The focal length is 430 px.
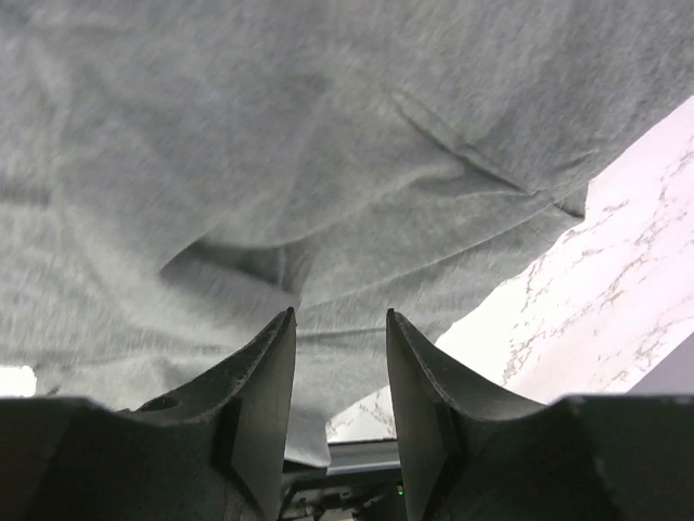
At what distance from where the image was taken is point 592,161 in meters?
0.174

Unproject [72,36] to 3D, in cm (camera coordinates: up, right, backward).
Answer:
(6.9, -8.4, -12.9)

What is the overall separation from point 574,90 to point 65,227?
21.1cm

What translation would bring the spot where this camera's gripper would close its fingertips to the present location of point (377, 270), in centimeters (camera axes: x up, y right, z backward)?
(1.6, 1.8, -6.2)

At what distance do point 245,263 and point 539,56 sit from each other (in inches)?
6.10

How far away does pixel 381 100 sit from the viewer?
0.168 m

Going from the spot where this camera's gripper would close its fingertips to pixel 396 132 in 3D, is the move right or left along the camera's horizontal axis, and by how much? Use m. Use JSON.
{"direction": "right", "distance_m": 0.024}

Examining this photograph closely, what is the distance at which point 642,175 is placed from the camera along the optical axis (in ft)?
0.781

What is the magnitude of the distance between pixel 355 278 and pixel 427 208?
49 millimetres

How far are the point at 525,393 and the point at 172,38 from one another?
368 mm

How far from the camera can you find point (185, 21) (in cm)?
13.5

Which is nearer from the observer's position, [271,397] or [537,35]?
[271,397]

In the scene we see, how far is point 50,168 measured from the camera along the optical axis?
0.150 meters

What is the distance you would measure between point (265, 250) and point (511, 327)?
0.630ft

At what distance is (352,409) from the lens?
308 mm

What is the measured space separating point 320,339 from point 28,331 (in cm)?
14.2

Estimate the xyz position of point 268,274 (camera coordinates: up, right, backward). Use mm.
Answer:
(-6, -36, -203)

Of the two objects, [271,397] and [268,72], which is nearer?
[271,397]

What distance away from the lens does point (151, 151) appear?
15.5 centimetres

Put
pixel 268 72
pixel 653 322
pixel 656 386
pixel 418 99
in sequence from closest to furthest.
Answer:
pixel 268 72
pixel 418 99
pixel 653 322
pixel 656 386

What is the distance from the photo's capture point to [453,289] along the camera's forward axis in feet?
0.792

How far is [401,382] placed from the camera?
0.343 ft

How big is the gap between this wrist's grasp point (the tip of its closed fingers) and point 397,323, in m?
0.028

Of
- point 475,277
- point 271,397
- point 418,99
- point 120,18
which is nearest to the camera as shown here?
point 271,397

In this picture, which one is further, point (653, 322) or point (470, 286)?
point (653, 322)

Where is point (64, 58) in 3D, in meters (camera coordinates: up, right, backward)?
(0.064, -0.088, -0.132)

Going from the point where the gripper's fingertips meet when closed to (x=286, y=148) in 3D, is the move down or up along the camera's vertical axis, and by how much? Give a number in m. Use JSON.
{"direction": "up", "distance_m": 0.066}
